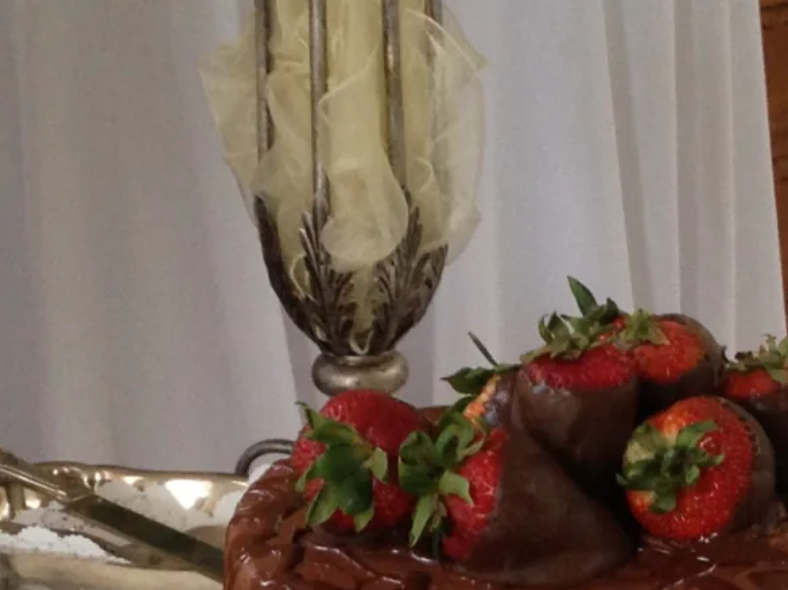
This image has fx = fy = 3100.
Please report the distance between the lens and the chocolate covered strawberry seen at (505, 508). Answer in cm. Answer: 90.3cm.
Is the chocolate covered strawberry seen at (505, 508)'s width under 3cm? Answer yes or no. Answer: No.
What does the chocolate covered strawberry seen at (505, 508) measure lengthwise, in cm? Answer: 7.1cm.
